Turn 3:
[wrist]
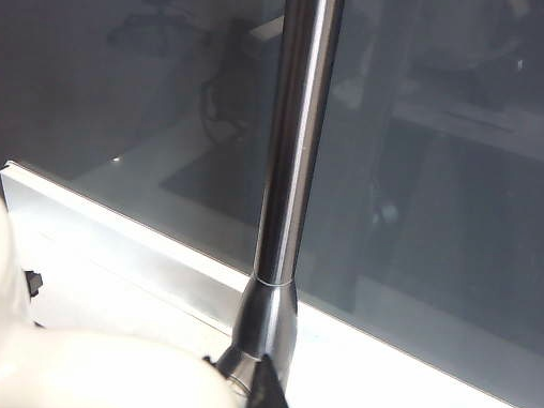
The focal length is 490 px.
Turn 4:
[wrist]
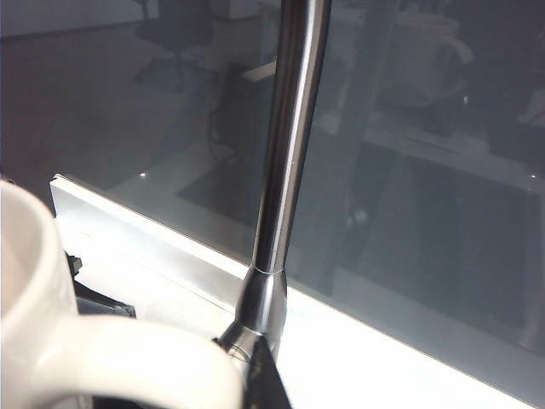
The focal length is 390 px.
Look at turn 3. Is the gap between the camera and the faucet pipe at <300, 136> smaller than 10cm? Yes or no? no
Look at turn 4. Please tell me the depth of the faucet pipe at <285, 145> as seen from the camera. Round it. about 22cm
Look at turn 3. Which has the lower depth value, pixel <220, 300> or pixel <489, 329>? pixel <489, 329>
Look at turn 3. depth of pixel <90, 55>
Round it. about 36cm
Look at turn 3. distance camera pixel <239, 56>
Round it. about 30cm
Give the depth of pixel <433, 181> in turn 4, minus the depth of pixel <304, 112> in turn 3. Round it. 4cm
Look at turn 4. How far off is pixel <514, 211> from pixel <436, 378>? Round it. about 16cm
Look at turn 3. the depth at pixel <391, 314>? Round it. about 35cm
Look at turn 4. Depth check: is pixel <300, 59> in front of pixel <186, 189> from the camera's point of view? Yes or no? yes
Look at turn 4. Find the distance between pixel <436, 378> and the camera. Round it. about 33cm
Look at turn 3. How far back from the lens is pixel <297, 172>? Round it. about 24cm
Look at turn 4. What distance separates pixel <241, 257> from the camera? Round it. about 40cm
